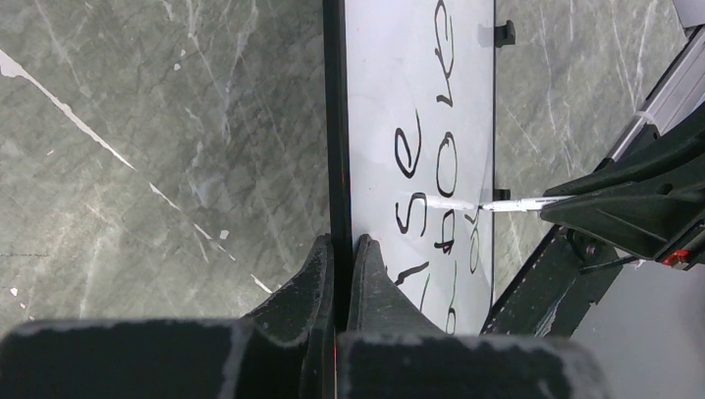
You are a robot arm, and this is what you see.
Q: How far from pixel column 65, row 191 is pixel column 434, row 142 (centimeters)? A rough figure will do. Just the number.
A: 23
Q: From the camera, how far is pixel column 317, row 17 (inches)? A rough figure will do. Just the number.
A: 13
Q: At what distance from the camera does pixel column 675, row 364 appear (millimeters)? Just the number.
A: 608
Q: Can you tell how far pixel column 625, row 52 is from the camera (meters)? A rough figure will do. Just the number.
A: 0.50
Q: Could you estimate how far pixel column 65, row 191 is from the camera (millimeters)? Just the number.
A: 274
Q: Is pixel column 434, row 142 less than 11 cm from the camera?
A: Nope.
